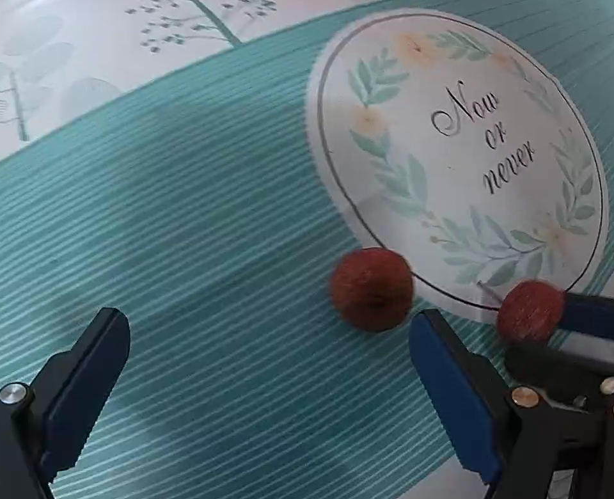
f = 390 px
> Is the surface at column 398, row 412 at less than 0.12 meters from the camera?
No
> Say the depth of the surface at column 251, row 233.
0.165 meters
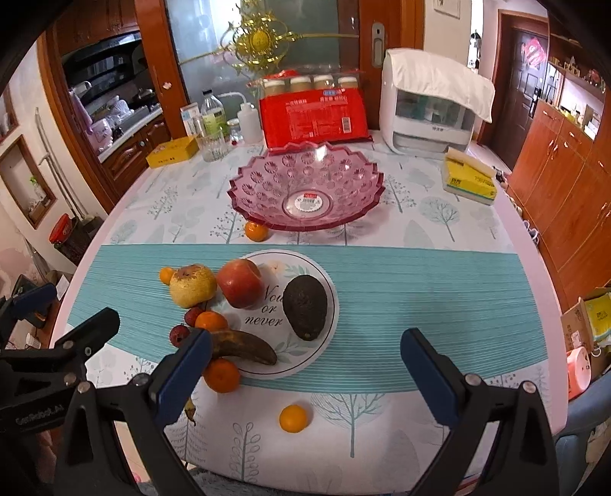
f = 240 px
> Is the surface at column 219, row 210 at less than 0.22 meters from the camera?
No
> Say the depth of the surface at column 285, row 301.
0.290 meters
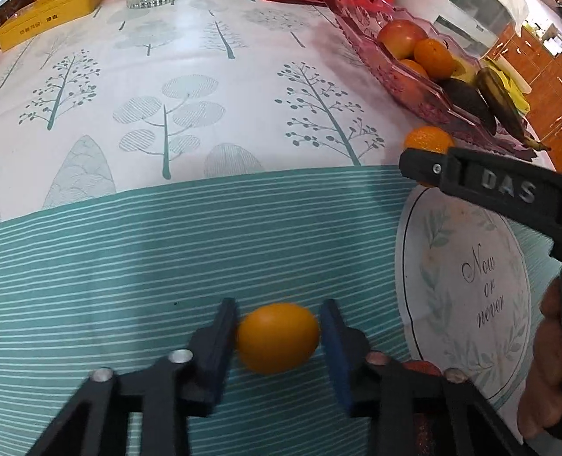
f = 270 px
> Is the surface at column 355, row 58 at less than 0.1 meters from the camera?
No
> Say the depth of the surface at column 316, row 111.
0.198 meters
